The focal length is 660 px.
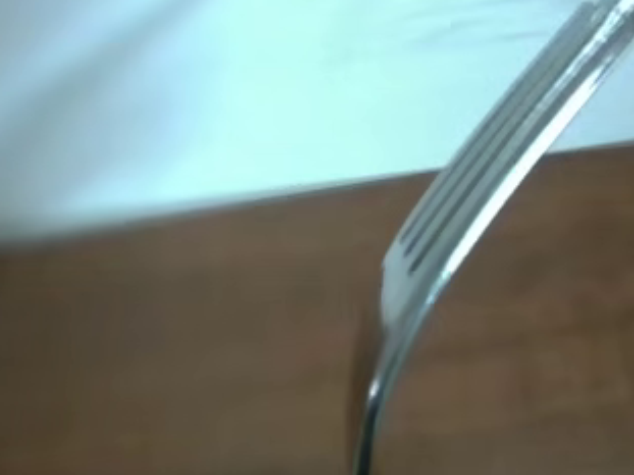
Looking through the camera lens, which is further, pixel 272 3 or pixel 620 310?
pixel 620 310

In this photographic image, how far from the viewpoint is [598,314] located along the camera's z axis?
1.143 feet

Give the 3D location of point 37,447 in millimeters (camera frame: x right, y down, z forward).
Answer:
(-144, 110, 351)

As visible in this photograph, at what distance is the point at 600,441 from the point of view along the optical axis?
0.325 metres

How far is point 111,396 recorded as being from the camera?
358 mm

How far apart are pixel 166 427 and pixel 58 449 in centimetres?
5.6

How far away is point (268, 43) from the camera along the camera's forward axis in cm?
26.7

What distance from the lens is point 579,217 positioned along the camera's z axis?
1.215 ft

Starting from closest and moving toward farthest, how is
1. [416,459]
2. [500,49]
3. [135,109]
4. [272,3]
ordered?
[272,3] < [500,49] < [135,109] < [416,459]

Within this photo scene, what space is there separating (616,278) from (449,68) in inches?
6.32

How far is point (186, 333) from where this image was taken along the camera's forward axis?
0.367 meters

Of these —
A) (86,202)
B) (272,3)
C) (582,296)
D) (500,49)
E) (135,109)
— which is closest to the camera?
(272,3)

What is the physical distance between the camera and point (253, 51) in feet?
0.886

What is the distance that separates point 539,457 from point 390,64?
208 mm

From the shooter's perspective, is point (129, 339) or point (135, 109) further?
point (129, 339)

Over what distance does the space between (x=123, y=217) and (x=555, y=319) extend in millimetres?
252

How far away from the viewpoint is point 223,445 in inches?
13.49

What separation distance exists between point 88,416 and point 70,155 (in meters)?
0.135

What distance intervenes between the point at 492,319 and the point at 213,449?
6.43 inches

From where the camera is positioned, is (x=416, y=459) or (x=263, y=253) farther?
(x=263, y=253)

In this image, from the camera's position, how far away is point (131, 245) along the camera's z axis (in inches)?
15.32

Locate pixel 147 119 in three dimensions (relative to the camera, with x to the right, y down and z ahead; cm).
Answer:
(-7.5, -5.3, 31.0)

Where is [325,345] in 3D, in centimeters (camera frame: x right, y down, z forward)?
(0.5, 5.9, 35.7)
